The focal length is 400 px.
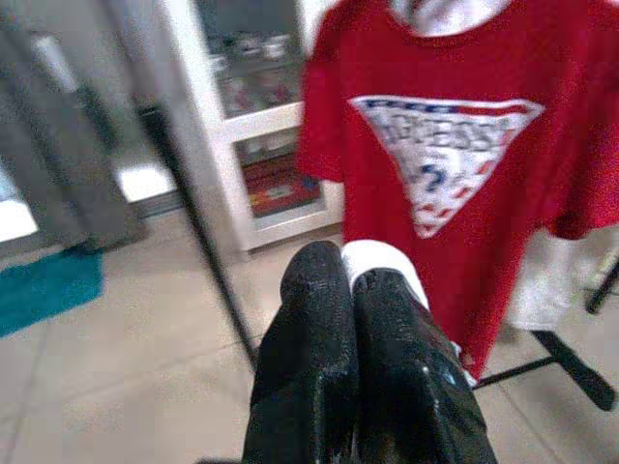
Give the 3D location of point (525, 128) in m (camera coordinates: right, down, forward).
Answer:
(0.257, -0.128, 0.470)

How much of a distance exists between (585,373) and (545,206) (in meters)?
0.59

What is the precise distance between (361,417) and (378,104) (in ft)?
1.86

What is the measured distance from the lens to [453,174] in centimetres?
55.8

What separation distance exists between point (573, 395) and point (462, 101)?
0.73 metres

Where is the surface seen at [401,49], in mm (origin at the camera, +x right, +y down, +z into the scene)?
(118, -243, 516)

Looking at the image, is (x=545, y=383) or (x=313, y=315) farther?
(x=545, y=383)

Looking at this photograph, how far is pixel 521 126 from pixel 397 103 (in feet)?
0.54

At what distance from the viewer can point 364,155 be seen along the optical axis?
25.44 inches

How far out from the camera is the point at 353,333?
69mm

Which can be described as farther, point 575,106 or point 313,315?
point 575,106

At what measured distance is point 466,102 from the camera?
0.50 m

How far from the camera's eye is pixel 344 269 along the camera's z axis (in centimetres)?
8.6

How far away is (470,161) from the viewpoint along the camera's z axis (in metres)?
0.54

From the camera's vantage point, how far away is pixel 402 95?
547 mm

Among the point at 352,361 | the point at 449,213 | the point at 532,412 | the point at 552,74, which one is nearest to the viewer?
the point at 352,361

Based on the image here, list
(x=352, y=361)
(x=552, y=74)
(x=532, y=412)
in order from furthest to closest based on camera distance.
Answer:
(x=532, y=412) > (x=552, y=74) > (x=352, y=361)

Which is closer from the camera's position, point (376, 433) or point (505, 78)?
point (376, 433)

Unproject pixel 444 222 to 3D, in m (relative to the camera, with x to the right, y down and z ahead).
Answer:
(0.203, -0.018, 0.605)

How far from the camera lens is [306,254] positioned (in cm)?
8.6

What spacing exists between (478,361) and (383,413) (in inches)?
29.17

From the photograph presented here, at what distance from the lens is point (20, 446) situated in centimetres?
94.6

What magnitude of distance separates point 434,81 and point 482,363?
50.0cm
